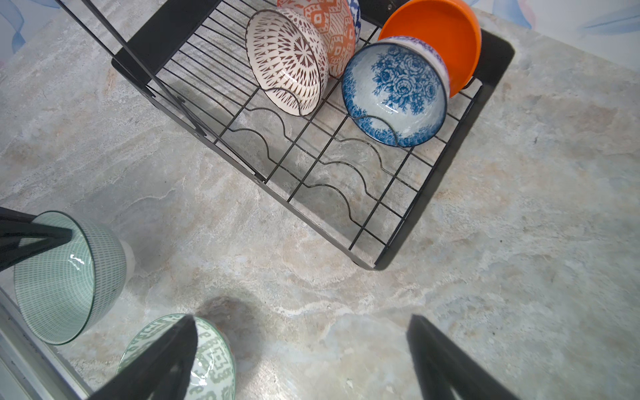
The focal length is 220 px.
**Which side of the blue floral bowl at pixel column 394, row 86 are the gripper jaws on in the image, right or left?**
Left

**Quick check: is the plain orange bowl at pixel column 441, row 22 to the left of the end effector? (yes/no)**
No

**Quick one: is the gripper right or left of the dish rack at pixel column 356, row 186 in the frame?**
Left

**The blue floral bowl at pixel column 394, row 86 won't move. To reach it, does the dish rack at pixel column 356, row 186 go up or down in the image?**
Up

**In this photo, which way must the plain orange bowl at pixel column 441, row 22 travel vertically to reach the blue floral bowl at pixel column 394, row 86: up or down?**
Down

